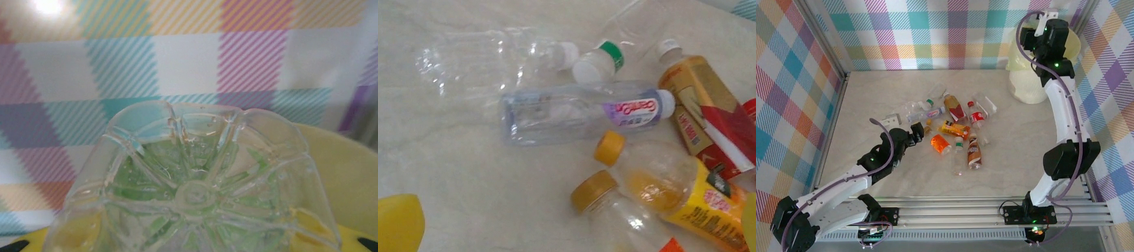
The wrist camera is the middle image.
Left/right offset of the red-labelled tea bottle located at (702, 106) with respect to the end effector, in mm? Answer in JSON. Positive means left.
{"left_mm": -129}

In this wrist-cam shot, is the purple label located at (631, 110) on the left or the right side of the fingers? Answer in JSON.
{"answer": "right"}

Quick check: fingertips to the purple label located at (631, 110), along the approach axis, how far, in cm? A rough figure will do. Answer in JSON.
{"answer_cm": 20}

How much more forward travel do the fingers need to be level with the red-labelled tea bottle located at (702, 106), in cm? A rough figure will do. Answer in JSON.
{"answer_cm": 22}

